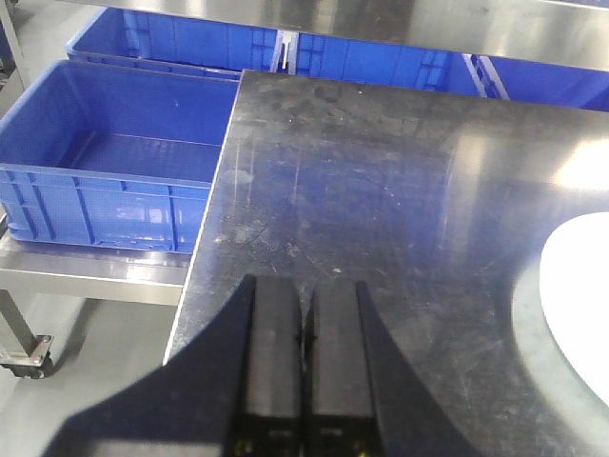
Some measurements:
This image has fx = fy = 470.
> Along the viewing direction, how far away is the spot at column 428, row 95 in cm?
49.4
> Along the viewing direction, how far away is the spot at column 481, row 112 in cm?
47.9
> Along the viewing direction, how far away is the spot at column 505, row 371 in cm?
27.5
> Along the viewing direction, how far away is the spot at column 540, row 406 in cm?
26.3
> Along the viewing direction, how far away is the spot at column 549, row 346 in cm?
29.3
